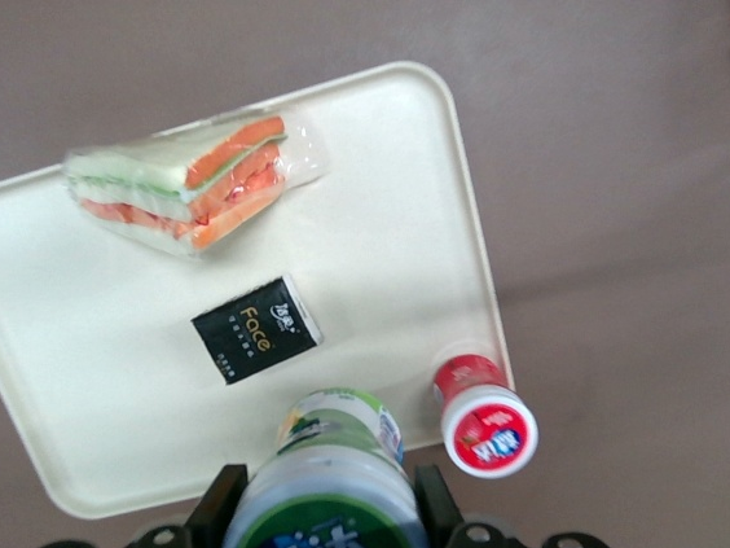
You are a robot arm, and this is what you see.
Prompt: Is there more horizontal room between the wrapped sandwich near x=193, y=175 and the left edge of the photo than between it and the right edge?
A) yes
B) no
Response: B

Prompt: With image rows numbered from the top starting at zero, is the row number of the wrapped sandwich near x=193, y=175 smaller than that of the green gum near x=326, y=511?
A) yes
B) no
Response: A

Prompt: From the camera's view, to catch the green gum near x=326, y=511 before it topples sideways into the red-lidded jar near x=487, y=417, put the support on its right or left side?
A) left
B) right
Response: B

Prompt: Would a gripper starting at the left edge of the image have more or less risk of hitting the red-lidded jar near x=487, y=417 than one at the right edge?
A) less
B) more
Response: A

Prompt: Compared with panning left, does panning the camera right carry more or less chance of the cream-beige tray near x=64, y=390 blocking the middle of the view?
A) more
B) less
Response: B

Prompt: Using screen coordinates where y increases downward, is the dy needed to move a cursor from the red-lidded jar near x=487, y=417 to the wrapped sandwich near x=193, y=175 negative or positive?
A) positive
B) negative
Response: B

